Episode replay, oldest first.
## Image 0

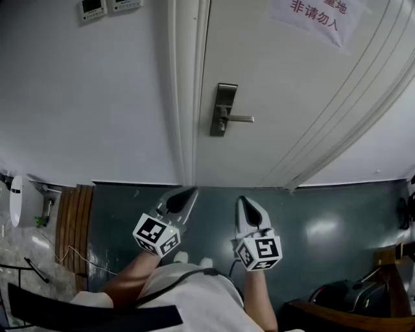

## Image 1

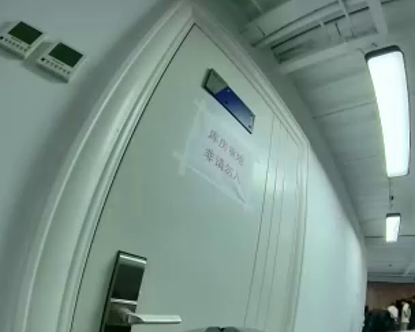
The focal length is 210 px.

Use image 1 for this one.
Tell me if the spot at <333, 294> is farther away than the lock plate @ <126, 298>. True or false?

true

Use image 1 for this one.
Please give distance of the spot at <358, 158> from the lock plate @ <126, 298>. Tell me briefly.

Close to 214 cm.

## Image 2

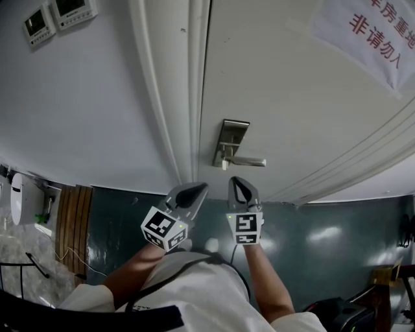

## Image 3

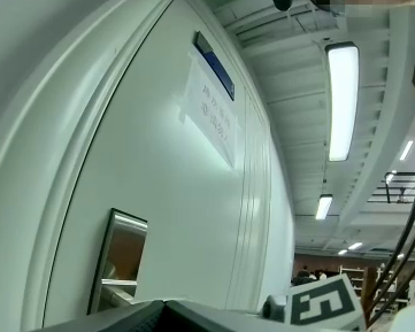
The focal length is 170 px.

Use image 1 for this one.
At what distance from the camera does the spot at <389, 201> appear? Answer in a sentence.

The camera is 199 cm from the spot at <389, 201>.

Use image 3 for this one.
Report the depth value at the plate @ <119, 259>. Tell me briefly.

Roughly 19 cm.

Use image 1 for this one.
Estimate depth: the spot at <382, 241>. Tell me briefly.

Roughly 275 cm.

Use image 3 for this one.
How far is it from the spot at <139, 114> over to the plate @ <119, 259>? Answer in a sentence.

I'd say 24 cm.

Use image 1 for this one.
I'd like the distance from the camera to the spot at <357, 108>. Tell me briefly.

Roughly 137 cm.

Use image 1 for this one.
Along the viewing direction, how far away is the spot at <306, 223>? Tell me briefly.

Maybe 102 cm.

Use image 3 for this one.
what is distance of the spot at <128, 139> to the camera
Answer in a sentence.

Its depth is about 26 cm.

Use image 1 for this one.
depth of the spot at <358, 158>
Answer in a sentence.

Its depth is about 173 cm.

